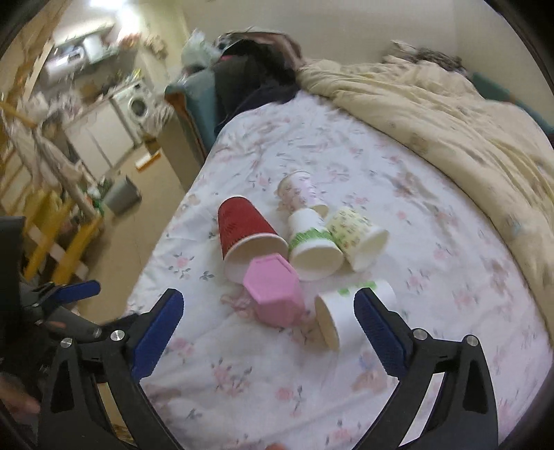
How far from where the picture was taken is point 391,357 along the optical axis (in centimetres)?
6.5

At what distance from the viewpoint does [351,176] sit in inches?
15.86

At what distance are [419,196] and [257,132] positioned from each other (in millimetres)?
442

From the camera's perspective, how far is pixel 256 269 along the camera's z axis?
20.7 centimetres

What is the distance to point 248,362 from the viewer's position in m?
0.226

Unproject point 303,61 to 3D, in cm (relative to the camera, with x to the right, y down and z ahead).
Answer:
(20.0, -96.3, 92.5)

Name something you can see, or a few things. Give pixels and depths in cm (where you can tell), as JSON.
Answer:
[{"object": "pink hexagonal cup", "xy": [274, 294], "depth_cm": 18.8}, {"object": "cream blanket", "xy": [450, 132]}]

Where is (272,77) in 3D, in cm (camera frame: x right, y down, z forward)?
(2.2, -79.0, 89.1)

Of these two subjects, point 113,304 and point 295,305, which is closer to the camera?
point 295,305

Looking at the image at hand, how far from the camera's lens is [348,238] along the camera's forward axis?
0.257m

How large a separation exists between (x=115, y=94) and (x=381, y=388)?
2.999 m

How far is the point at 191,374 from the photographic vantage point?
8.40 inches

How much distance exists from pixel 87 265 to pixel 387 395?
5.549ft

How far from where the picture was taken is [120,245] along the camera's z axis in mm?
1115

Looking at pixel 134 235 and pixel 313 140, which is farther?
pixel 134 235

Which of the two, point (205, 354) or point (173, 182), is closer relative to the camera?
point (205, 354)

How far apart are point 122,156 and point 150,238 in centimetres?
170.1

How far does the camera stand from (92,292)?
17.7 cm
